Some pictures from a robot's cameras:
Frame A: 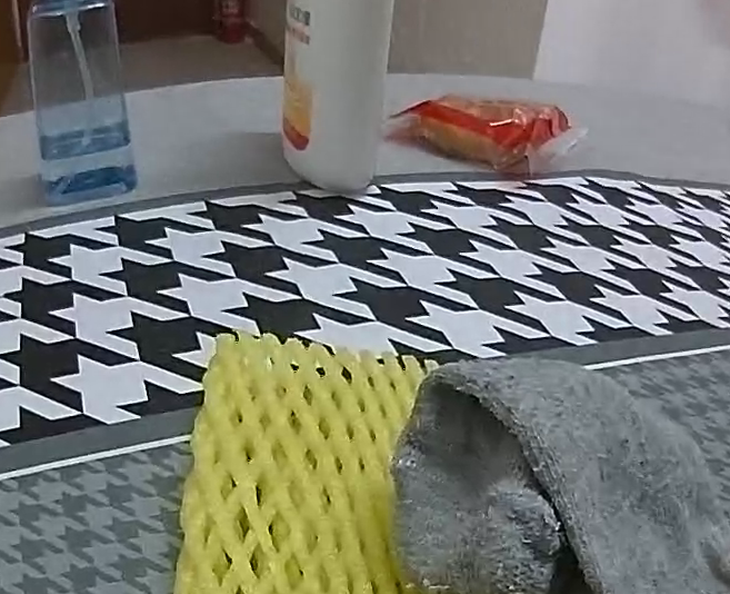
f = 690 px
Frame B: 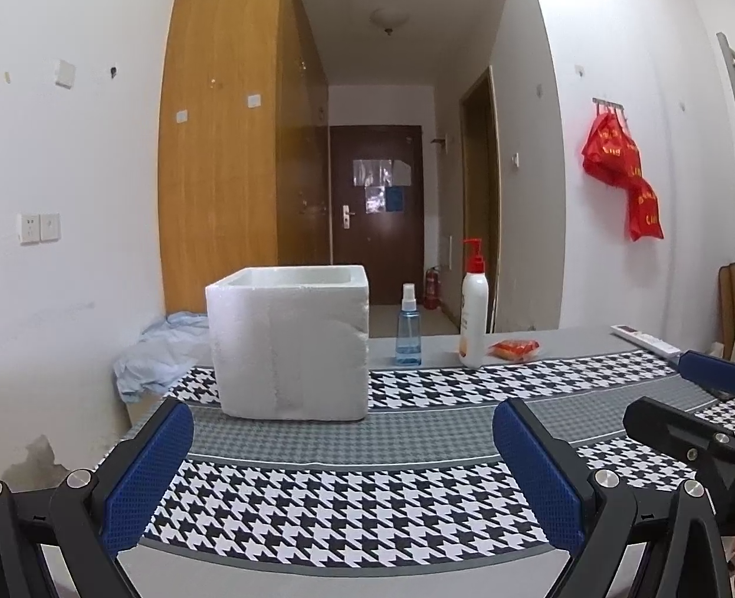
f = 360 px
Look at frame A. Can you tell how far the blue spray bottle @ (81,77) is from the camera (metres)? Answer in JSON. {"value_m": 0.245}
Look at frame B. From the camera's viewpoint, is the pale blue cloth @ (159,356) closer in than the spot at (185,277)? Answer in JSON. {"value": true}
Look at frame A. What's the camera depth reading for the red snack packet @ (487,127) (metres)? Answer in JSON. {"value_m": 0.318}
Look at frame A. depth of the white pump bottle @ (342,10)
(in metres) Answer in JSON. {"value_m": 0.239}
